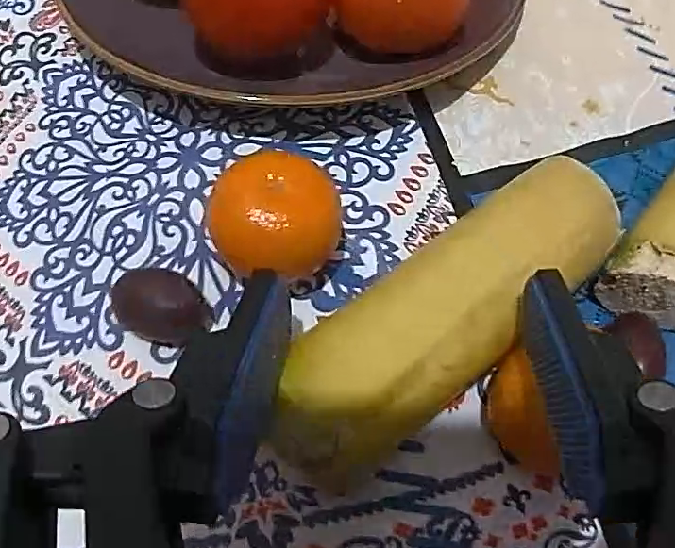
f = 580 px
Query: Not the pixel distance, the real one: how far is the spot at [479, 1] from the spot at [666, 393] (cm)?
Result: 17.0 cm.
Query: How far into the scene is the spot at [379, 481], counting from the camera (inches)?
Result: 5.2 in.
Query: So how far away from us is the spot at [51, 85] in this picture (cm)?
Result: 18.4 cm.
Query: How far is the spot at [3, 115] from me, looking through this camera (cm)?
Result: 18.0 cm.
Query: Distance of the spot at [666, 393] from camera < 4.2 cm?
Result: Nope.
